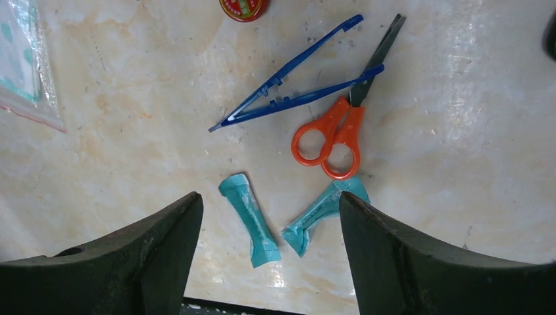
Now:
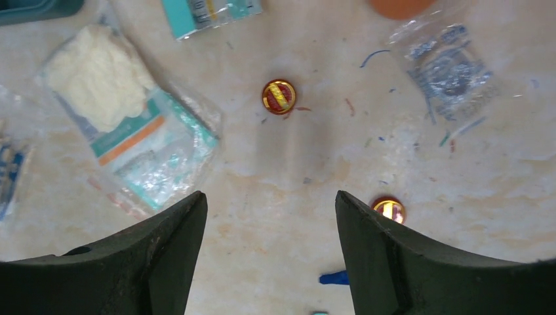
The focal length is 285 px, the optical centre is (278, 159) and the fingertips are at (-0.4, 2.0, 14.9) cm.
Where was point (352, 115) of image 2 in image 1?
out of view
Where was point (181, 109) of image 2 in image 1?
out of view
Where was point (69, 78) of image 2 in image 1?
out of view
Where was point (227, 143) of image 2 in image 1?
out of view
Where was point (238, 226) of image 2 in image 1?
[110, 92]
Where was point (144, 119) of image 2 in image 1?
out of view
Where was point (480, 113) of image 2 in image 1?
out of view
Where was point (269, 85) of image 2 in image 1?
out of view
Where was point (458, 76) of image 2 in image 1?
out of view
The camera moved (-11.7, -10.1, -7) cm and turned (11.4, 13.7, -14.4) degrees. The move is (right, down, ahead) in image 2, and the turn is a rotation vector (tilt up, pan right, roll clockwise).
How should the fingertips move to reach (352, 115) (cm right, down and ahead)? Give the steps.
Same point in image 1: out of view, so can't triangulate
Estimated depth ≈ 20.9 cm
Right of the camera = (x - centre x) * depth / focal length = (352 - 278) * 20.9 / 285 = 5.4 cm
Down from the camera = (y - centre y) * depth / focal length = (115 - 159) * 20.9 / 285 = -3.2 cm
Offset = (right, down, depth) - fingertips = (5.4, -3.2, 20.9) - (-0.4, 2.0, 14.9) = (5.8, -5.2, 6.0) cm
Between the fingers? no
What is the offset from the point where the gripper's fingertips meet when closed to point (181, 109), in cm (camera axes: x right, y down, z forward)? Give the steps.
Same point in image 1: out of view, so can't triangulate
Estimated depth ≈ 22.1 cm
Right of the camera = (x - centre x) * depth / focal length = (181 - 278) * 22.1 / 285 = -7.5 cm
Down from the camera = (y - centre y) * depth / focal length = (109 - 159) * 22.1 / 285 = -3.9 cm
Offset = (right, down, depth) - fingertips = (-7.5, -3.9, 22.1) - (-0.4, 2.0, 14.9) = (-7.1, -5.9, 7.2) cm
Between the fingers? no
